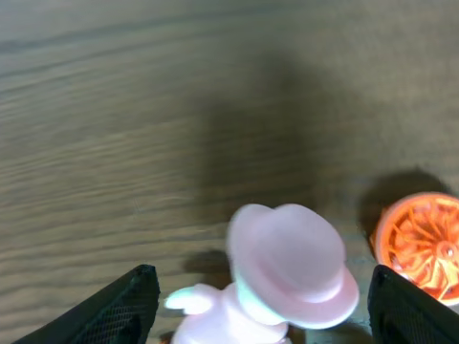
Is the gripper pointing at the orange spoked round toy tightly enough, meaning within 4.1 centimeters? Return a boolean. False
